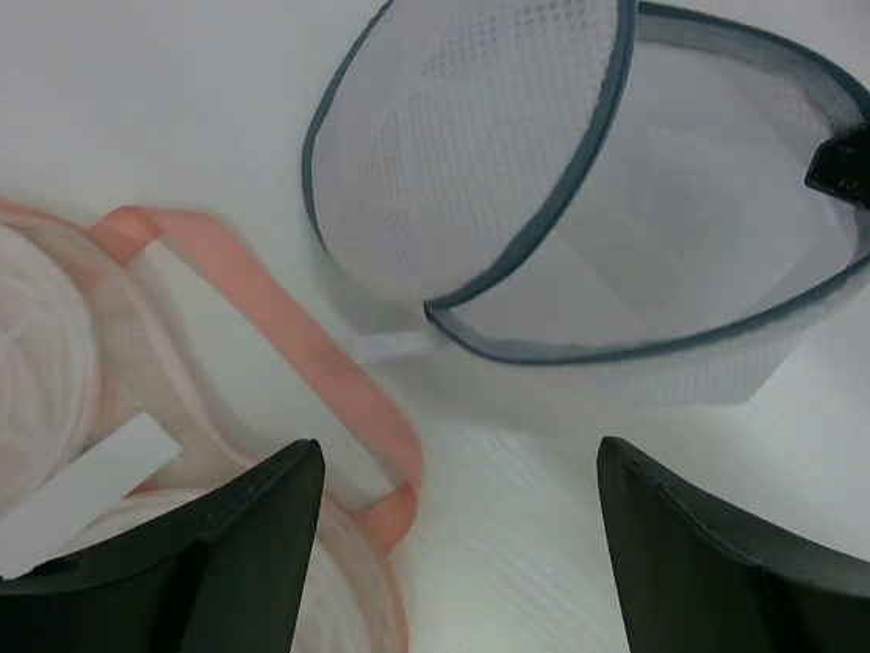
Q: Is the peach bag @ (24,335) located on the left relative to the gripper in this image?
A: Yes
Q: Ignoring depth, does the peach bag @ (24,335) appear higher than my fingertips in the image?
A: Yes
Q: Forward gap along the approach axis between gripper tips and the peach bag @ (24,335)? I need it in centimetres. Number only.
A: 9.0
